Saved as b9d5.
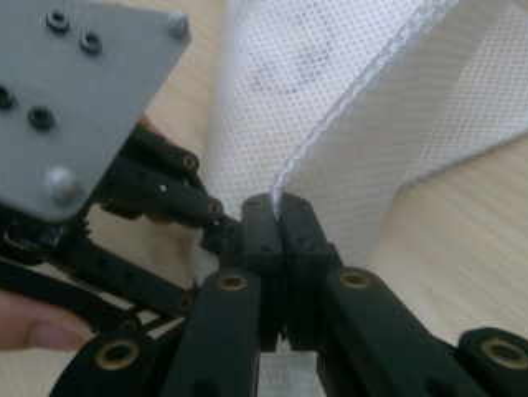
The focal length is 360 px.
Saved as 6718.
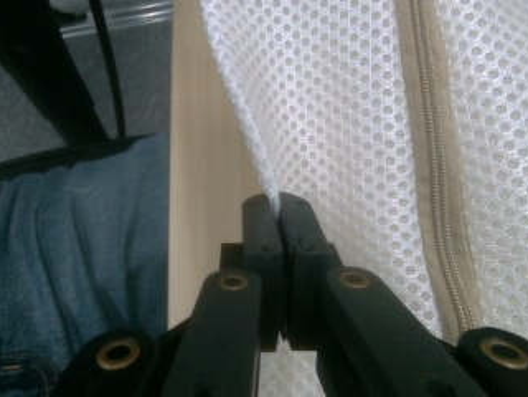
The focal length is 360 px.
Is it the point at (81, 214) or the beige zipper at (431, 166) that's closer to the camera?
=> Should be the beige zipper at (431, 166).
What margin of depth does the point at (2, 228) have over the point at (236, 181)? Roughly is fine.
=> My estimate is 0.04 m.
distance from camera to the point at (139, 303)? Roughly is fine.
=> I'd say 0.23 m.
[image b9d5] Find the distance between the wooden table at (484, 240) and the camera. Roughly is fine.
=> 0.16 m, roughly.
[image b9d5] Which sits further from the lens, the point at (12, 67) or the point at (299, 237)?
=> It's the point at (299, 237).
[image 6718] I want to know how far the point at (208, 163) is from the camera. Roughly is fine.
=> Roughly 0.21 m from the viewpoint.
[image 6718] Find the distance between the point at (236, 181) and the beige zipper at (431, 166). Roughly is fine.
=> roughly 0.10 m
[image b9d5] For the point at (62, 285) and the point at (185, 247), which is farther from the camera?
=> The point at (185, 247), by depth.
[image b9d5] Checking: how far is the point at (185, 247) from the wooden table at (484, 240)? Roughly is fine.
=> approx 0.14 m
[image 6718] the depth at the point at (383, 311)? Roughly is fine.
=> Close to 0.06 m.
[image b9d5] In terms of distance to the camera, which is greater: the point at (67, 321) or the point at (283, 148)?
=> Probably the point at (283, 148).
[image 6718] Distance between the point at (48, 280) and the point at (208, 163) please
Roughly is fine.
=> That's roughly 0.14 m.
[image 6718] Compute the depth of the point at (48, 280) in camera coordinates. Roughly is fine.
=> Somewhere near 0.23 m.
